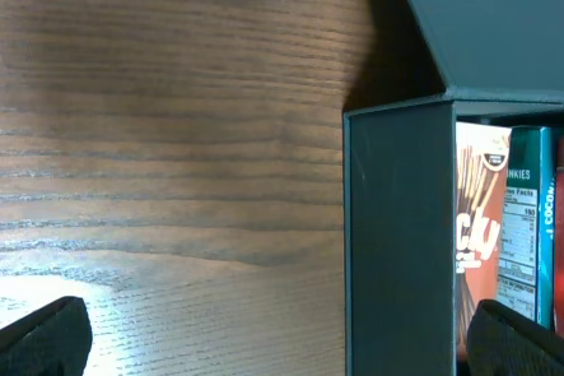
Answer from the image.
gripper pushed 110 mm where it points... still short of the Pocky box at pixel (483,140)?
Yes.
I need to know whether the teal box at pixel (525,258) is less than 400 mm from the hand's fingertips.
Yes.
Is the Pocky box at pixel (483,140) rightward of where the gripper currently is?
Yes.
